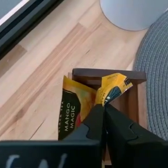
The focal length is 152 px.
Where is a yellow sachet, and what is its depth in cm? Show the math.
Pixel: (113, 86)
Endpoints: (95, 96), (126, 76)
Span in the image = √((126 − 95)² + (96 − 76)²) = 37 px
Physical span ≈ 2.6 cm
Depth = focal length × physical span ÷ span in the image = 152 × 2.6 ÷ 37 = 10.7 cm
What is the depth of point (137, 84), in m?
0.152
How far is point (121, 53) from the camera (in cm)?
20.9
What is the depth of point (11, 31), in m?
0.182
